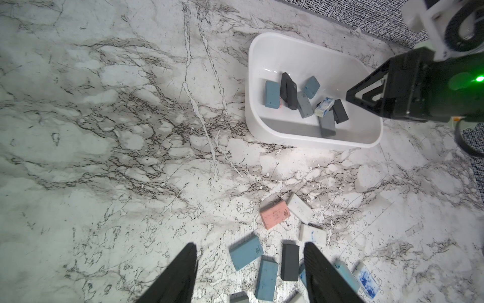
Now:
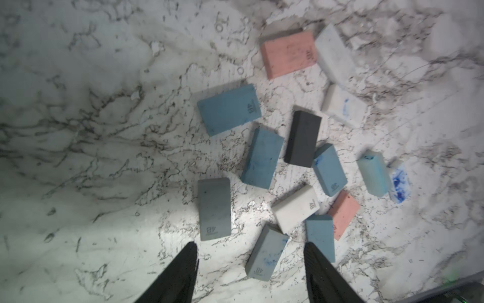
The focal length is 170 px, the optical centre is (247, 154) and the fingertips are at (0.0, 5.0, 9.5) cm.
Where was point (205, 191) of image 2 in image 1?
out of view
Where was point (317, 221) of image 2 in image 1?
out of view
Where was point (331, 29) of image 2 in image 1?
[295, 197]
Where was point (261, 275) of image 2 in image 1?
out of view
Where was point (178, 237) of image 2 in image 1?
out of view
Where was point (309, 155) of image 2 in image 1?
[295, 272]
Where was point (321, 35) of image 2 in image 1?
[290, 201]
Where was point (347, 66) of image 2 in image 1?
[308, 213]
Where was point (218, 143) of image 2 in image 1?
[240, 272]
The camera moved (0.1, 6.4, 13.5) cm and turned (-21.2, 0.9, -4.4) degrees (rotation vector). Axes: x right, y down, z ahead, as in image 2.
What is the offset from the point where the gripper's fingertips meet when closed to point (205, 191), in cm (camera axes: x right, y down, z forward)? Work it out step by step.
Match in image 1: out of view, so can't triangulate
Estimated depth ≈ 12.5 cm
Right of the camera = (x − centre x) × depth / focal length = (205 − 247) × 12.5 / 170 = -3.1 cm
Down from the camera = (y − centre y) × depth / focal length = (191 − 154) × 12.5 / 170 = 2.7 cm
Offset = (right, down, depth) − fingertips = (-3.1, 2.7, 12.5) − (0.0, 5.0, 9.5) = (-3.1, -2.3, 3.0) cm
If I closed now, would that point be between the fingertips? no
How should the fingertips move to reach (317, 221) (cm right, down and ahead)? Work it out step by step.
Match in image 1: out of view, so can't triangulate
Estimated depth ≈ 16.1 cm
Right of the camera ≈ 6.6 cm
Down from the camera ≈ 6.0 cm
Offset = (right, down, depth) − fingertips = (6.6, 6.0, 16.1) − (0.0, 5.0, 9.5) = (6.6, 1.0, 6.6) cm
If I closed now, would that point be between the fingertips? no
